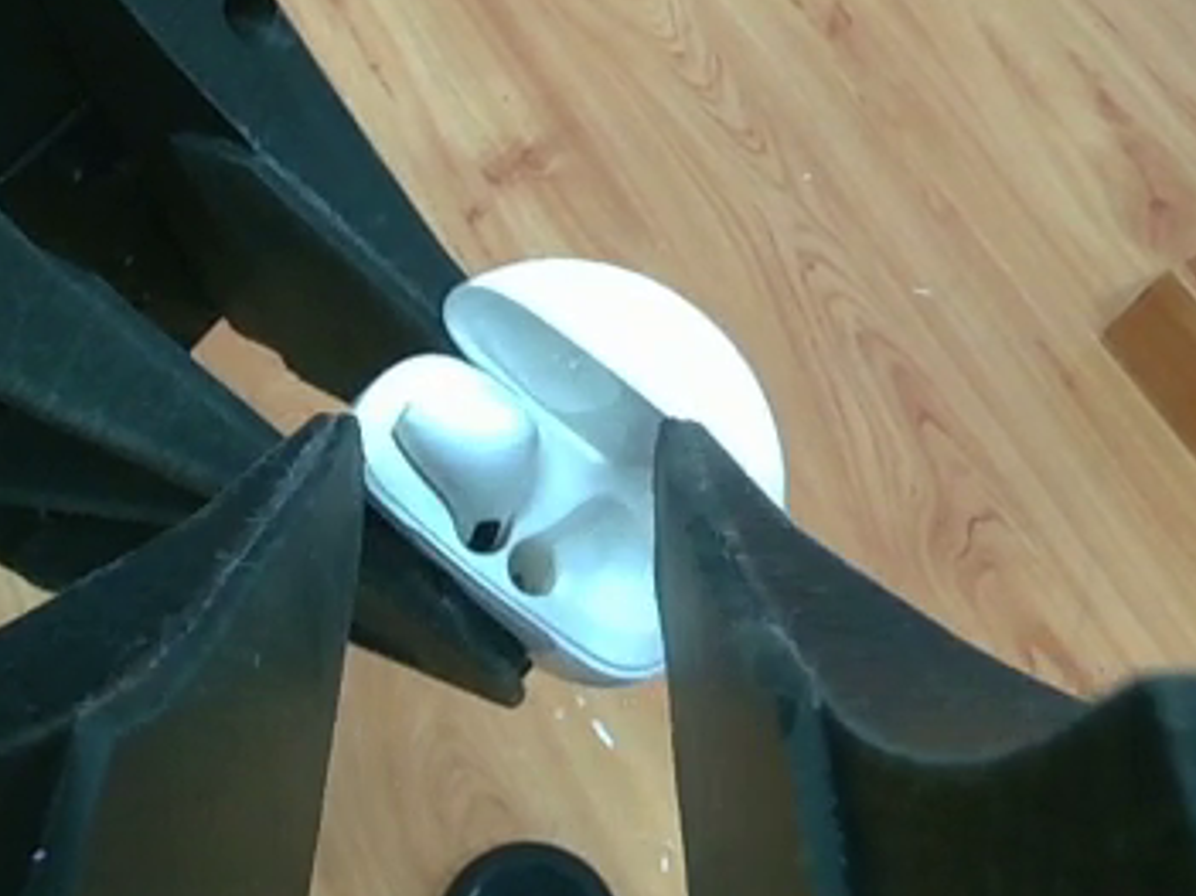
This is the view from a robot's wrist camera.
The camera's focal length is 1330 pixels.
> Tell me how wide the white earbud is.
0.014 m
> What's the spatial distance between the white charging case seen at [598, 352] and the white earbud seen at [471, 437]?
0.019 m
